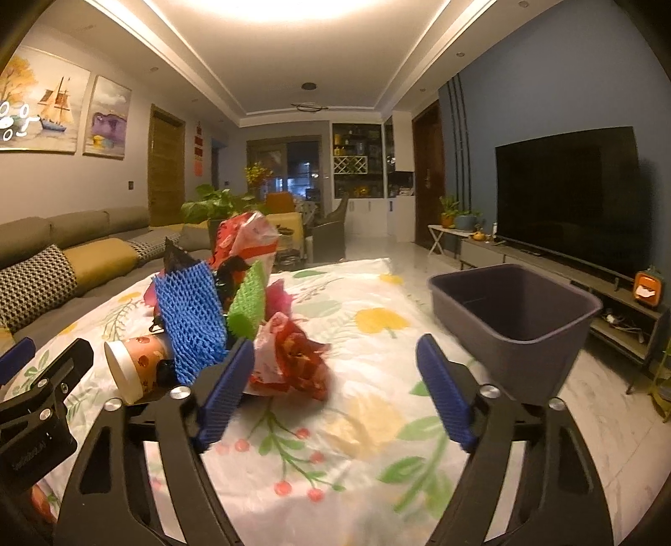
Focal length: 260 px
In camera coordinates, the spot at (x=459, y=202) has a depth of 2.8 meters.
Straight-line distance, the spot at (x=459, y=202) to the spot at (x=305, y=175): 3.0 meters.
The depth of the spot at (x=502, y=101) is 1.6 meters.
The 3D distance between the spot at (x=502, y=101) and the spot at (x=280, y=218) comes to 2.4 meters.
